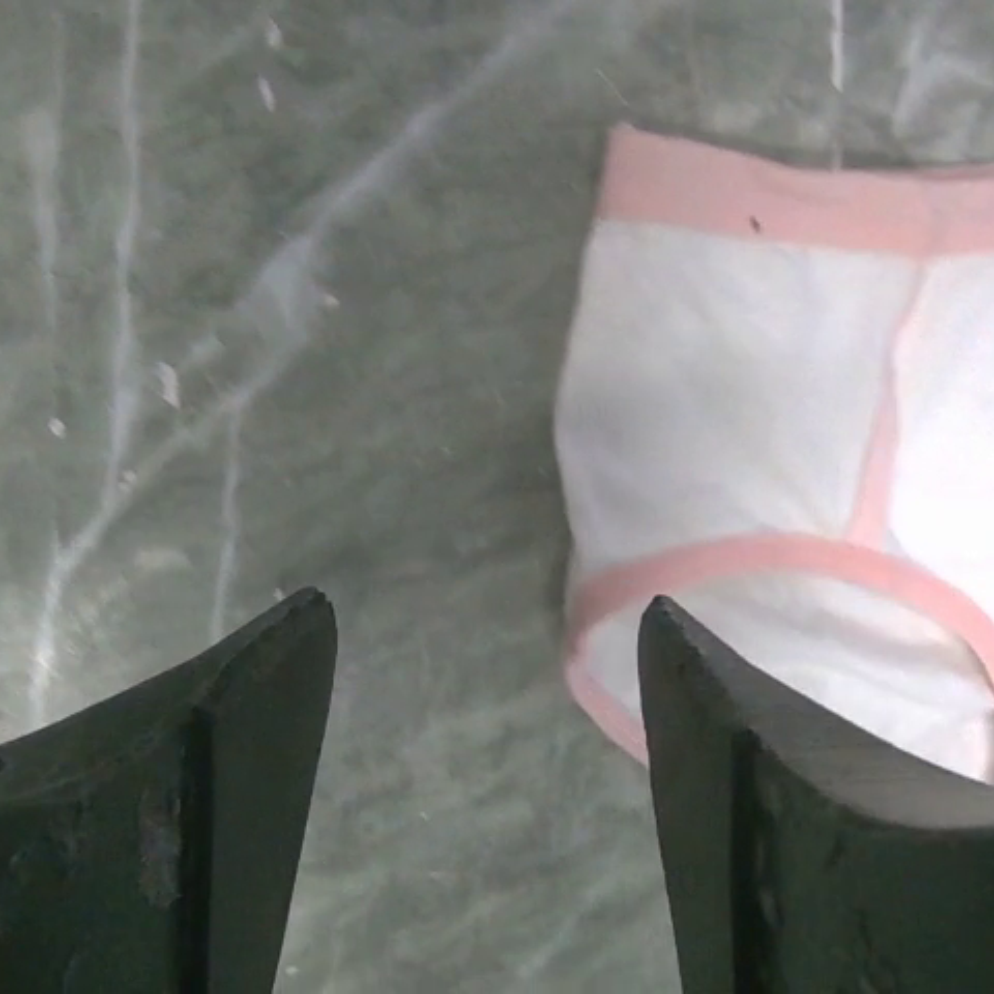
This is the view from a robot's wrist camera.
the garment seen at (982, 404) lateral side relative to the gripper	Right.
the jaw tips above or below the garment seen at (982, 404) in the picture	Below.
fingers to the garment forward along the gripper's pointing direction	2.8 inches.
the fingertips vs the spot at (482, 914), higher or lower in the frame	Higher.
